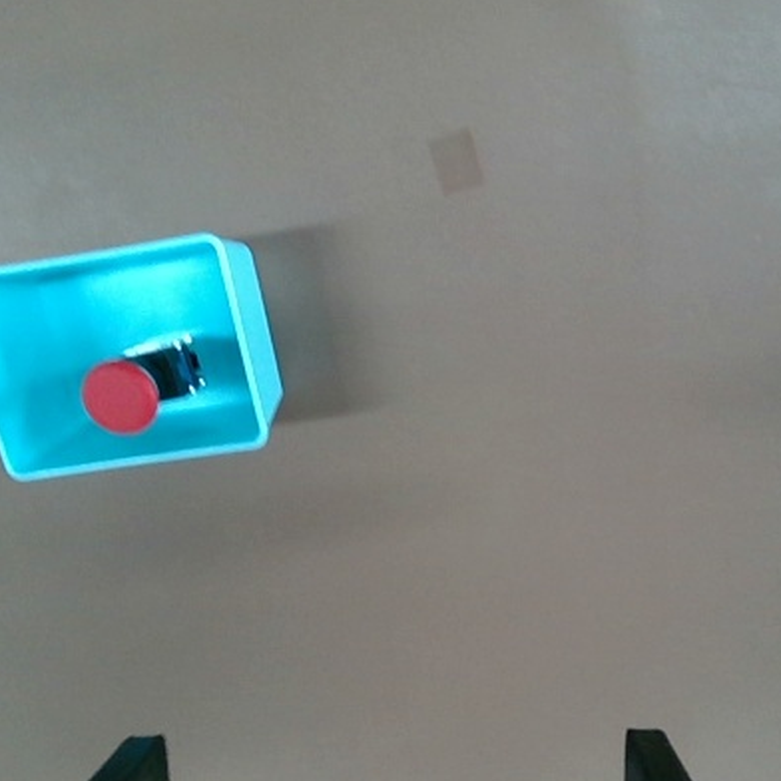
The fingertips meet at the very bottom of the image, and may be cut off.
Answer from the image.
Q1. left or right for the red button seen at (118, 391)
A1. Hmm, left.

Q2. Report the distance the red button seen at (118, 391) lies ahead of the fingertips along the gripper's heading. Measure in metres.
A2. Estimated 0.226 metres.

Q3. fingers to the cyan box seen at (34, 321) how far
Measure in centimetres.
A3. About 38.0 centimetres from the cyan box seen at (34, 321).

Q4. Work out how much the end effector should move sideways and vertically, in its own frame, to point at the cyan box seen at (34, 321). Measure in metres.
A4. In the end effector's frame, pointing the fingers straight at the cyan box seen at (34, 321) calls for a shift of 0.226 metres left and 0.116 metres up.

